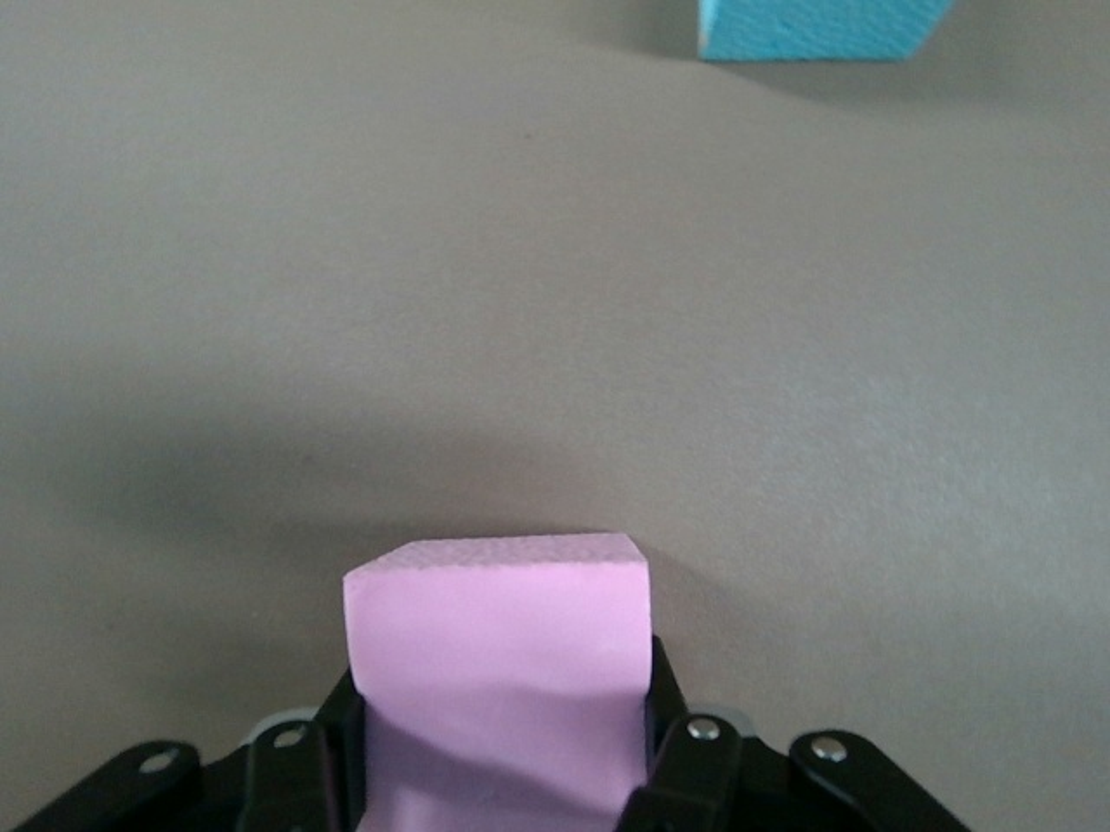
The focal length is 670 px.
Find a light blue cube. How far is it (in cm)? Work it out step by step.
Location: (737, 30)
Edges: (699, 30), (932, 30)
Span in pixels = 932 − 699 = 233 px
Physical span ≈ 6.1 cm
Distance from the camera = focal length × physical span / span in pixels = 670 × 6.1 / 233 = 17.5 cm
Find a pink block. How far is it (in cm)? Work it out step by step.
Location: (503, 649)
Edges: (356, 682), (647, 682)
Span in pixels = 647 − 356 = 291 px
Physical span ≈ 5.6 cm
Distance from the camera = focal length × physical span / span in pixels = 670 × 5.6 / 291 = 12.9 cm
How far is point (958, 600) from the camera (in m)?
0.179
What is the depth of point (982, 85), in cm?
18.8
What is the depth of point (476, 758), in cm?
12.3
